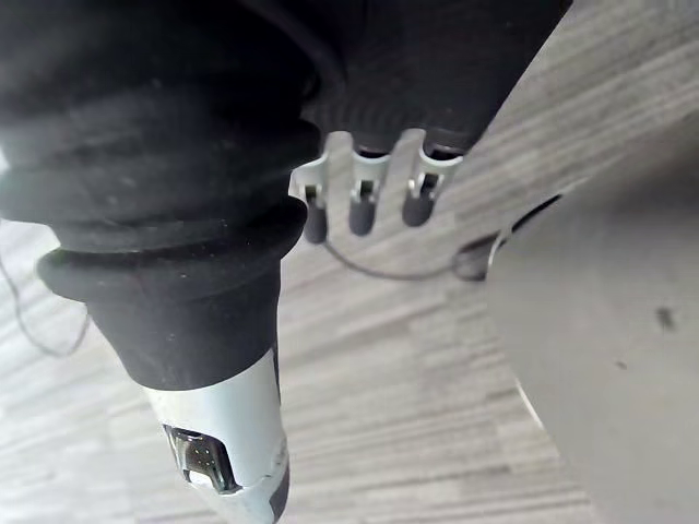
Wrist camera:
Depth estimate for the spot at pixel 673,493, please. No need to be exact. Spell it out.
thirteen centimetres

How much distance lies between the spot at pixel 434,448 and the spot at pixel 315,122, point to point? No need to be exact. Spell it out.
fifty-nine centimetres

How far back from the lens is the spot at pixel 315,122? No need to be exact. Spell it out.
eight centimetres

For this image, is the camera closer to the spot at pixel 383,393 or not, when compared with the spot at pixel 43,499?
yes

